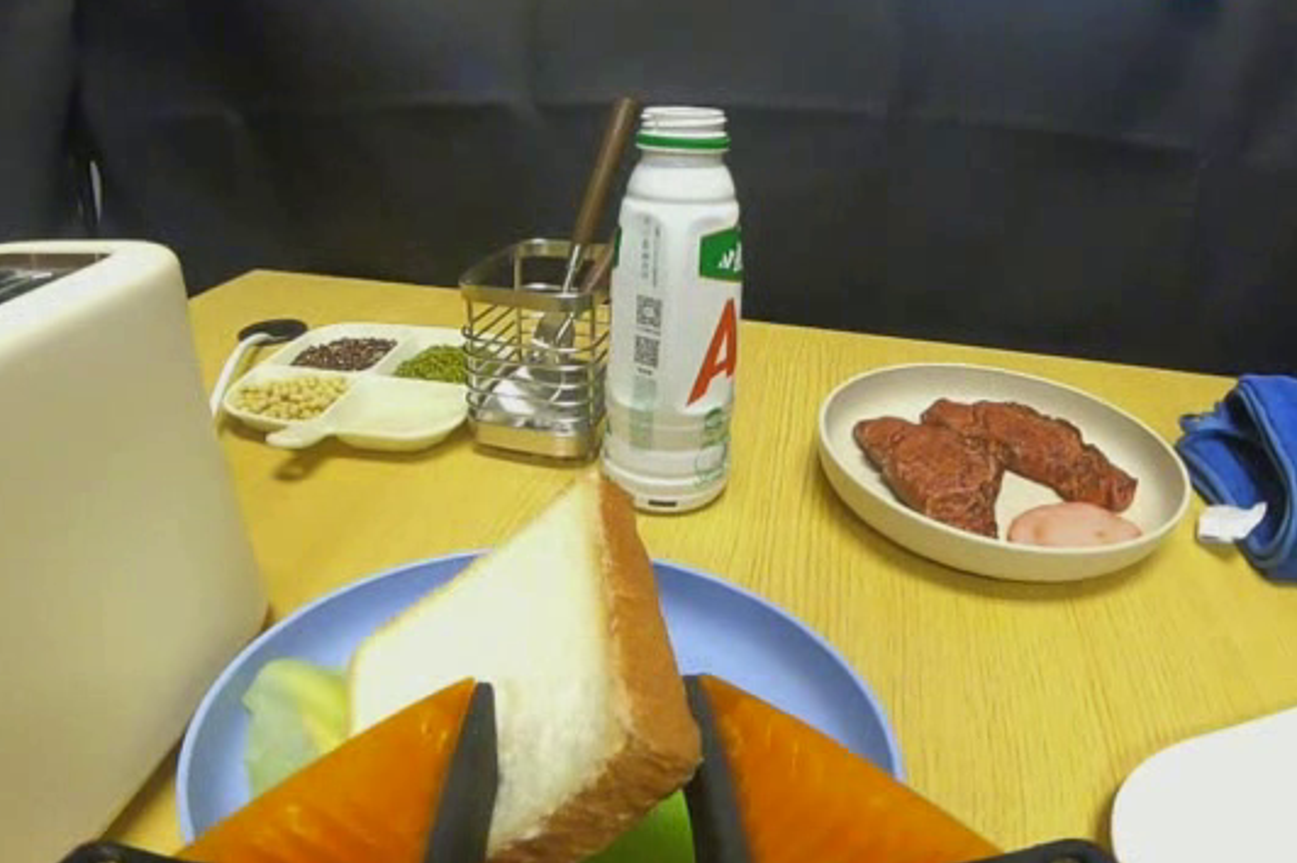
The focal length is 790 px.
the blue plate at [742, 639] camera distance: 23.9 cm.
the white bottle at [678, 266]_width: 5.5 cm.
